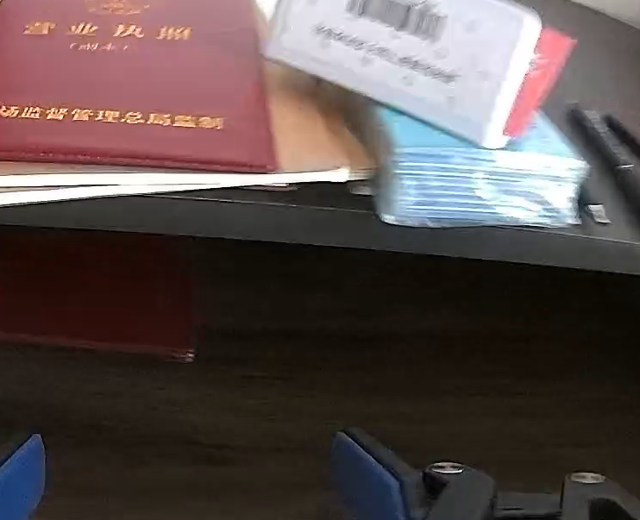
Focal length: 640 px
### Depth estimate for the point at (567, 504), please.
It's about 8.8 cm away.

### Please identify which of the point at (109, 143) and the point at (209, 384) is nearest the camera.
Pretty sure it's the point at (109, 143).

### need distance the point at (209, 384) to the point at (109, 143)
Close to 17.6 cm.

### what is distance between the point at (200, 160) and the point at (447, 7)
The distance is about 11.5 cm.

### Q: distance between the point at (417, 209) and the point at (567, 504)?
About 16.5 cm apart.

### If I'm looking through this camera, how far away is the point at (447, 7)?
Approximately 23.5 cm.

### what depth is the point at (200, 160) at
Roughly 21.9 cm from the viewpoint.

